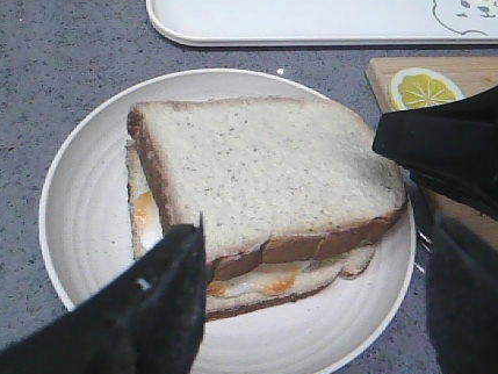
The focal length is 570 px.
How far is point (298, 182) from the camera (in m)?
0.293
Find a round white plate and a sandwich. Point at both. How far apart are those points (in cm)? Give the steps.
Round white plate: at (286, 346), depth ≈ 28.2 cm
Sandwich: at (286, 184), depth ≈ 29.0 cm
Gap across the image ≈ 7.9 cm
Depth gap = 29.0 - 28.2 = 0.8 cm
Distance = √(gap across the image² + depth gap²) = √(7.9² + 0.8²) = 7.9 cm
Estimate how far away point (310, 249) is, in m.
0.286
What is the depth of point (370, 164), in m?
0.325
